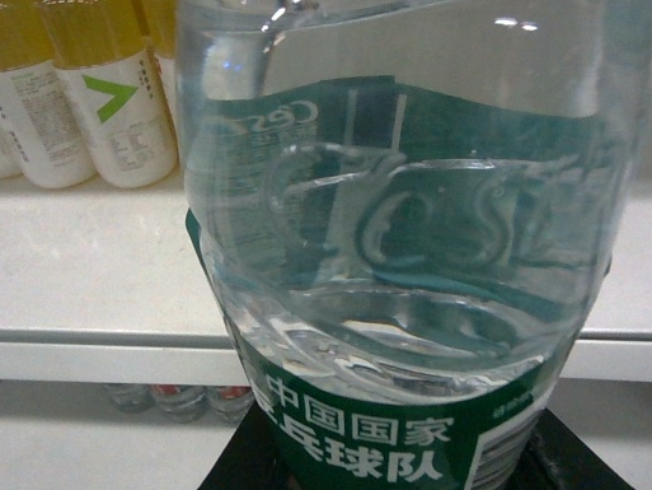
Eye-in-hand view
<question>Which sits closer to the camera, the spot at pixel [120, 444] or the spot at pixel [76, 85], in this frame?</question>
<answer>The spot at pixel [76, 85], it seems.</answer>
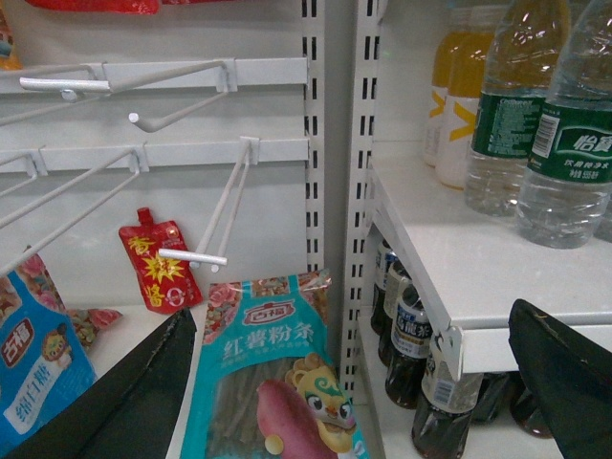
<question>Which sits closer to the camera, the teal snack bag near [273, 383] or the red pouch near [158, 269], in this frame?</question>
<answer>The teal snack bag, it seems.</answer>
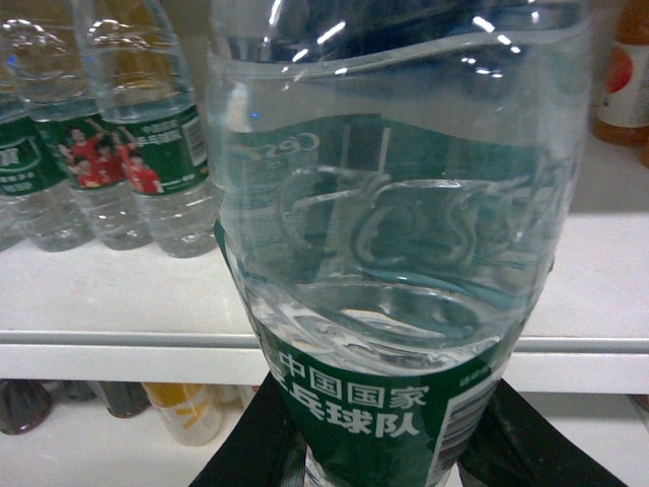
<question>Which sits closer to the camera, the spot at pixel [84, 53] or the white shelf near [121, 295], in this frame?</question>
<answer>The spot at pixel [84, 53], it seems.</answer>
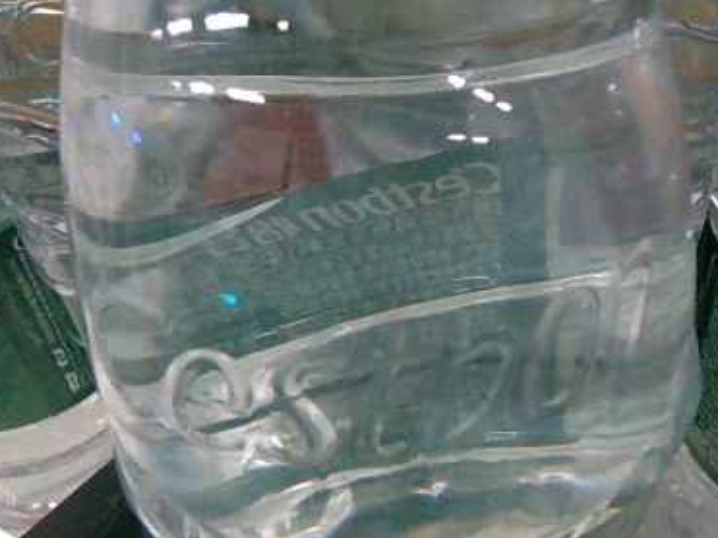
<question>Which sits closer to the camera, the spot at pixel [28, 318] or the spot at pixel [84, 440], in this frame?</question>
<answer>The spot at pixel [28, 318], it seems.</answer>
